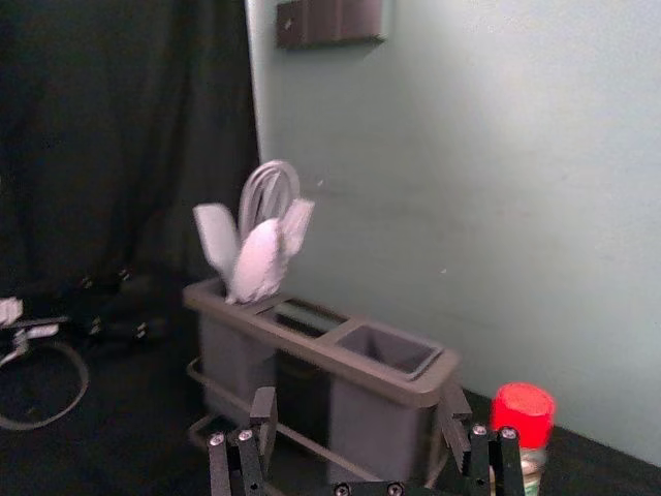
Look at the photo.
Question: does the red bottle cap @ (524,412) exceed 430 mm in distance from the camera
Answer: No

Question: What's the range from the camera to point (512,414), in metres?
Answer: Approx. 0.232 m

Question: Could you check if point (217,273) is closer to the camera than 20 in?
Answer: No

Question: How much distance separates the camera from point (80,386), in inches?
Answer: Approx. 18.7 in

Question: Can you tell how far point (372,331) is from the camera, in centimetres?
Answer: Approx. 31.1 cm

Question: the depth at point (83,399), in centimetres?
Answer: Approx. 45.5 cm

